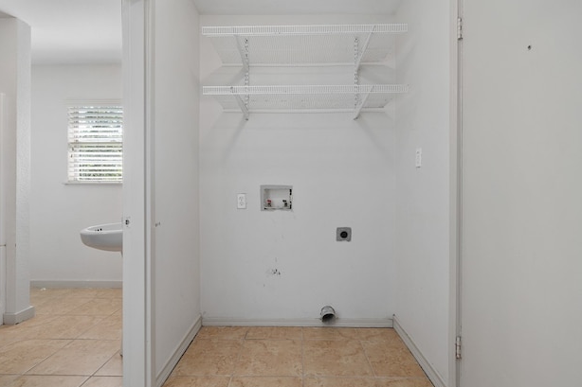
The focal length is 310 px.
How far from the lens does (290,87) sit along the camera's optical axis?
2.03 metres

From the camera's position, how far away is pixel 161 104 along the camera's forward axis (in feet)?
5.64

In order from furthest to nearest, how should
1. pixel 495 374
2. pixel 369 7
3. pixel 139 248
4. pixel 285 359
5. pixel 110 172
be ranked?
pixel 110 172, pixel 369 7, pixel 285 359, pixel 139 248, pixel 495 374

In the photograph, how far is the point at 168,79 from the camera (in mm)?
1815

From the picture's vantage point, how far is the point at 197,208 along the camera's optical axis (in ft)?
7.90

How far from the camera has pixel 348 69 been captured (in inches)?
96.5

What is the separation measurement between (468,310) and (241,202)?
5.50ft

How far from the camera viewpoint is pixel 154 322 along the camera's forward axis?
1.60m

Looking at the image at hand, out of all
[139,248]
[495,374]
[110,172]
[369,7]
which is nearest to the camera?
[495,374]

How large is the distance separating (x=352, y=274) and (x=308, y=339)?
1.93 feet

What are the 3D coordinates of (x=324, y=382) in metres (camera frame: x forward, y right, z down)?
(1.72, 0.19, 1.06)

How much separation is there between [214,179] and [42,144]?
2394mm

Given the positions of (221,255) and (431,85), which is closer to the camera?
(431,85)

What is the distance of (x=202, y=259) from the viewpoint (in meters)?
2.46

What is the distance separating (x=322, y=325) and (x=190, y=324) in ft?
3.28

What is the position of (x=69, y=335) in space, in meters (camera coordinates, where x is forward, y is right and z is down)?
(2.30, -1.64, 1.06)

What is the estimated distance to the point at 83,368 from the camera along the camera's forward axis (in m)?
1.87

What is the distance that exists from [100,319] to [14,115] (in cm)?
182

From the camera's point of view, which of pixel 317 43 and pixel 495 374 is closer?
pixel 495 374

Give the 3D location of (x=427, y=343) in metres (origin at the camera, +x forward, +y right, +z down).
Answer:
(1.80, 0.80, 0.88)

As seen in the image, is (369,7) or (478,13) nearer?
(478,13)

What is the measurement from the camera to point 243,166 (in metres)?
2.46

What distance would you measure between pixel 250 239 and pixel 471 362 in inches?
63.9
